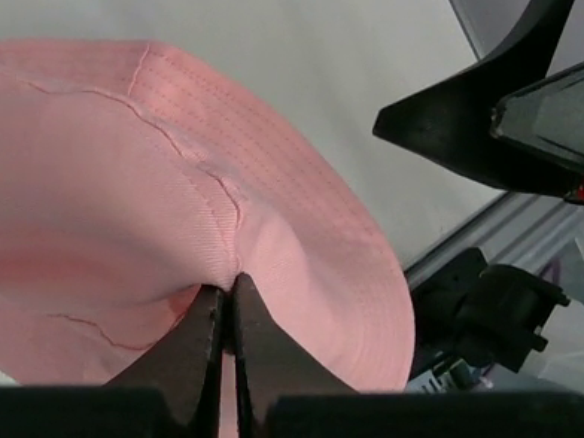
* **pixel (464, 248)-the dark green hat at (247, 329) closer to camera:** not found
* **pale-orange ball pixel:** not in view
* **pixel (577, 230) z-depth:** 783 millimetres
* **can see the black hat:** N
